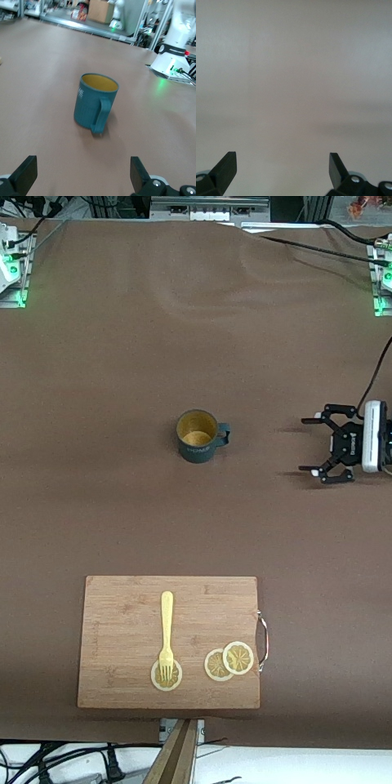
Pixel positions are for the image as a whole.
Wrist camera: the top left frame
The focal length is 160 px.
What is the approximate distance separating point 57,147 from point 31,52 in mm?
510

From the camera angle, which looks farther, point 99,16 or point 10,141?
point 99,16

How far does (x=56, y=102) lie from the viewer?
15.24 inches

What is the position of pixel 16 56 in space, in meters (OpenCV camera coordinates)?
(-0.297, -0.149, 0.565)

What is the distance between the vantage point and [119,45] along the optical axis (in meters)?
1.290

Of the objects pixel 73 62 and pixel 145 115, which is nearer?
pixel 145 115

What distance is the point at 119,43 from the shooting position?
134.7 centimetres

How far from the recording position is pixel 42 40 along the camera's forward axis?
2.783 ft

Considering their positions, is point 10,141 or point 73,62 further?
point 73,62

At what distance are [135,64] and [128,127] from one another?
620 millimetres

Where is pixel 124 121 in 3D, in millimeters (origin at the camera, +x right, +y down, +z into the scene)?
(64, 58, 390)

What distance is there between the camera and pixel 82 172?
24.3 centimetres

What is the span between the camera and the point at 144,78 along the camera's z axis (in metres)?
0.719

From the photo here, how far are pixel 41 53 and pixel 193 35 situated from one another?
71.3cm

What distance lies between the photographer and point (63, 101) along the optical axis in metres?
0.397

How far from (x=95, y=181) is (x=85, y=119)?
121mm

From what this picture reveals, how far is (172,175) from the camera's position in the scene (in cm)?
28.2
